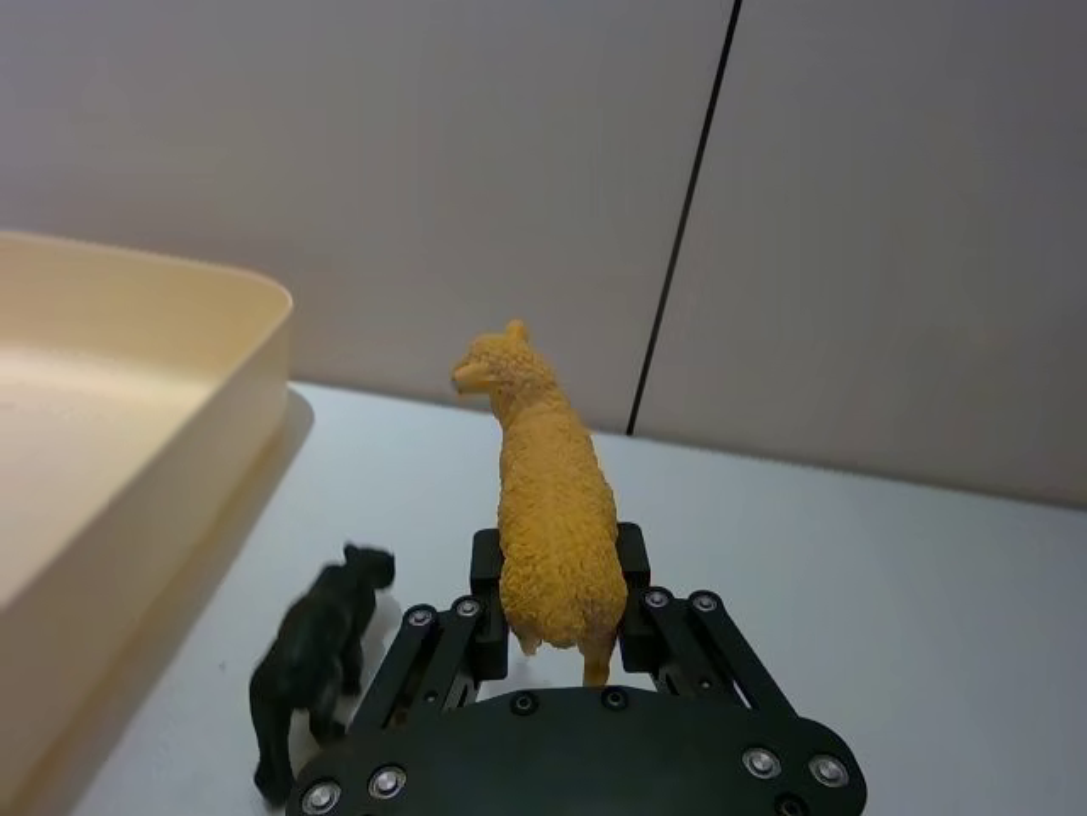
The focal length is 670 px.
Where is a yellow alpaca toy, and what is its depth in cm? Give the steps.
Location: (547, 487)
Edge pixels: (497, 516), (612, 490)
Size in pixels = sqrt((612 - 497)**2 + (516 - 490)**2) = 118 px
Actual size ~ 2.9 cm
Depth = focal length * actual size / size in pixels = 670 * 2.9 / 118 = 16.5 cm
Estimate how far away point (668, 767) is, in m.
0.101
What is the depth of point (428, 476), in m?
0.374
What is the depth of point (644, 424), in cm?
45.0
